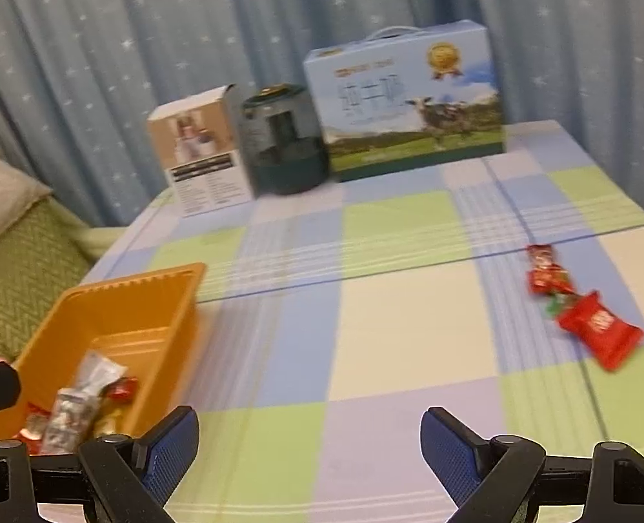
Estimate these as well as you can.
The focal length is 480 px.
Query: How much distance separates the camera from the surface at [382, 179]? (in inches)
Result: It's about 29.1 in away.
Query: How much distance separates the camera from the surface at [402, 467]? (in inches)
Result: It's about 12.9 in away.
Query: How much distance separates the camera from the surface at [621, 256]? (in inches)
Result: It's about 17.5 in away.
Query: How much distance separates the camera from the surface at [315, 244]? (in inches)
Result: It's about 24.7 in away.
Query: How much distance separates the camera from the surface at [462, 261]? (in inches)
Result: It's about 20.3 in away.
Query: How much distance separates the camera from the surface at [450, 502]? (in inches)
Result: It's about 11.5 in away.
